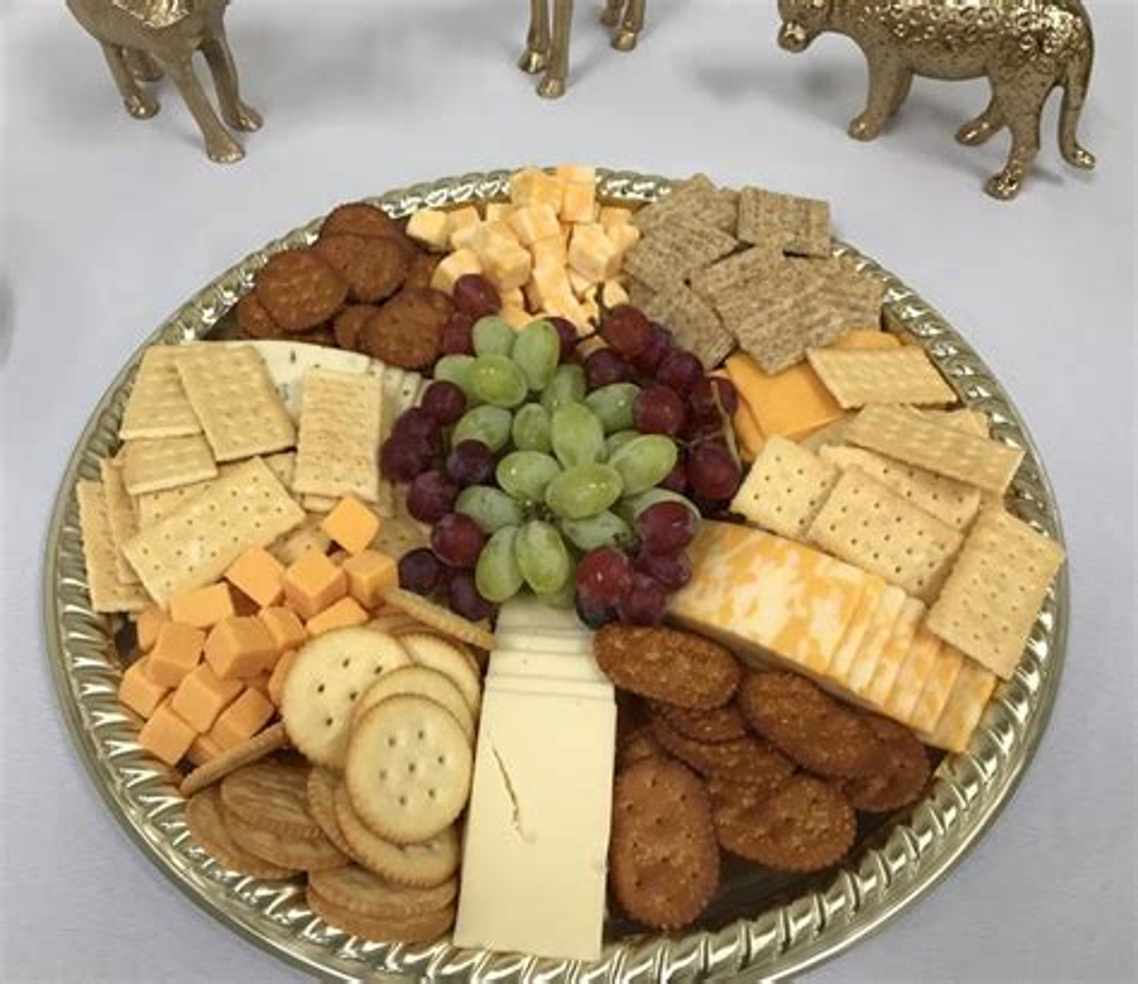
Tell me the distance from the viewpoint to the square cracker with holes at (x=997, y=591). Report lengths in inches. Roughly 26.5 in.
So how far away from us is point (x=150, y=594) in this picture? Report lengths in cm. Estimated at 69.1 cm.
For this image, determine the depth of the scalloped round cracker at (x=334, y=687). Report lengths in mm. Close to 648 mm.
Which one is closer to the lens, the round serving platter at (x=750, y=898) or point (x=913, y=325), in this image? The round serving platter at (x=750, y=898).
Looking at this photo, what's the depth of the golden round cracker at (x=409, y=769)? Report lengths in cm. 62.5 cm.
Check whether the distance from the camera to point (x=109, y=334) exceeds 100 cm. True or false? false
